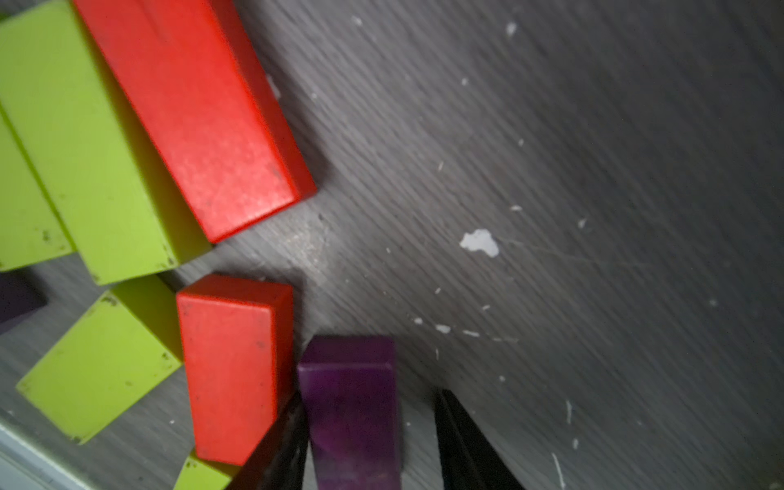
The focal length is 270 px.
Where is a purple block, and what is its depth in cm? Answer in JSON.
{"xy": [347, 366], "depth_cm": 7.7}
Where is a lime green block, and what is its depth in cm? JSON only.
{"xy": [132, 225], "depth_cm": 7.2}
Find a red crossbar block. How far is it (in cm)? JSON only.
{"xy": [178, 52], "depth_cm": 6.0}
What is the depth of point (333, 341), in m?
0.087
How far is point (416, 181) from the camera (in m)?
0.075
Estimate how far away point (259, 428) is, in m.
0.087
